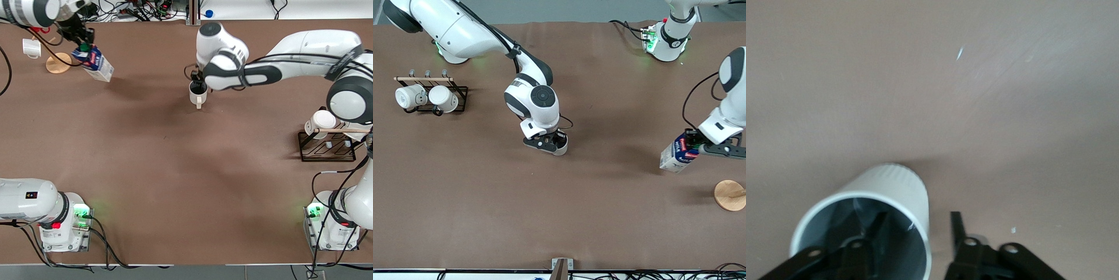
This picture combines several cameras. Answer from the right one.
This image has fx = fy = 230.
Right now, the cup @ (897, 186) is 3 centimeters from the gripper tips.
